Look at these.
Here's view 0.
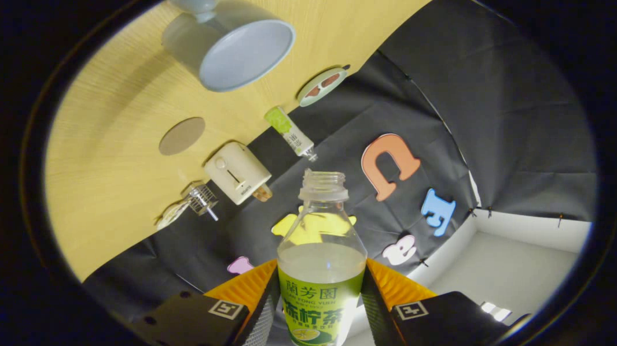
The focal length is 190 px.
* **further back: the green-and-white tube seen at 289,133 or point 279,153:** point 279,153
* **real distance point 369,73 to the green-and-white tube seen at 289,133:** 556 millimeters
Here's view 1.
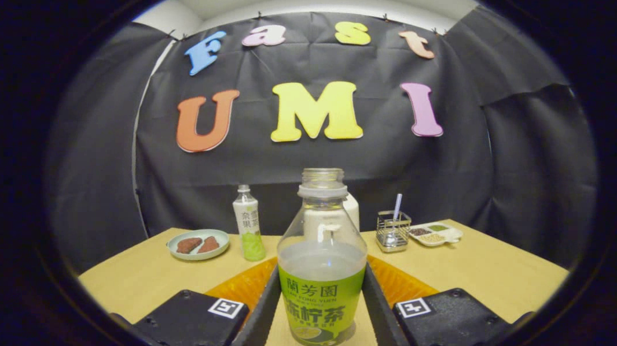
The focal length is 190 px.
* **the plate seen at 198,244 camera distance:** 460 millimeters
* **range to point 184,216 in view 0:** 738 millimeters
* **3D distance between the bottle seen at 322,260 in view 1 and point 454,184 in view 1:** 833 millimeters
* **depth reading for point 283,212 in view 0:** 781 millimeters
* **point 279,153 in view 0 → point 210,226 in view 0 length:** 513 millimeters
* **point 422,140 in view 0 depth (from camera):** 799 millimeters
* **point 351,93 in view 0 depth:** 719 millimeters
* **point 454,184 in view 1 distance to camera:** 634 millimeters
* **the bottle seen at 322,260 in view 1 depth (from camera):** 94 millimeters
